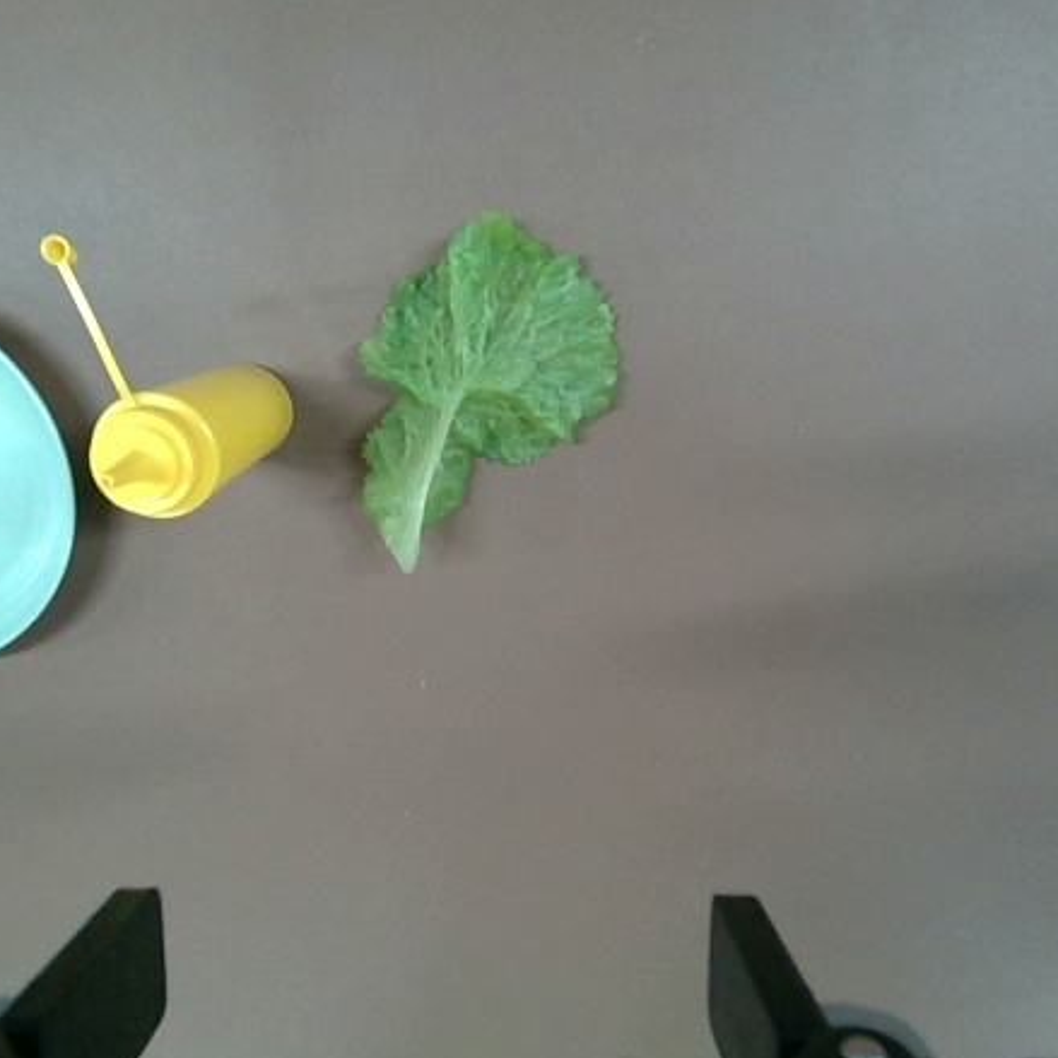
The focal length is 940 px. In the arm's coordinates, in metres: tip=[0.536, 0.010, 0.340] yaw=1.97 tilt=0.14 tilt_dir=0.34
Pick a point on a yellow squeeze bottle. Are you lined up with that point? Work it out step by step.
Yellow squeeze bottle: at (172, 442)
Where the gripper would land: (484, 526)
Offset right in the image ≈ -0.108 m
Offset up in the image ≈ 0.063 m
Image right, in the arm's axes = (cos(yaw), sin(yaw)) = (cos(1.97), sin(1.97)) = (-0.389, 0.921)
Image up, in the arm's axes = (-sin(yaw), cos(yaw)) = (-0.921, -0.389)
Move = offset right × image right + offset up × image up = -0.108 × (-0.389, 0.921) + 0.063 × (-0.921, -0.389) = (-0.016, -0.124) m
New position = tip + move = (0.536, 0.010) + (-0.016, -0.124) = (0.520, -0.114) m
Length of the move = √((-0.016)² + (-0.124)²) = 0.125 m
Lined up (within 0.02 m)? 0.125 ≥ 0.02, so no
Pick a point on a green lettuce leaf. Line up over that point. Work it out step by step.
Green lettuce leaf: at (492, 343)
Where the gripper would land: (484, 526)
Offset right in the image ≈ 0.006 m
Offset up in the image ≈ 0.094 m
Image right, in the arm's axes = (cos(yaw), sin(yaw)) = (cos(1.97), sin(1.97)) = (-0.389, 0.921)
Image up, in the arm's axes = (-sin(yaw), cos(yaw)) = (-0.921, -0.389)
Move = offset right × image right + offset up × image up = 0.006 × (-0.389, 0.921) + 0.094 × (-0.921, -0.389) = (-0.089, -0.031) m
New position = tip + move = (0.536, 0.010) + (-0.089, -0.031) = (0.447, -0.021) m
Length of the move = √((-0.089)² + (-0.031)²) = 0.094 m
Already lined up (within 0.02 m)? 0.094 ≥ 0.02, so no
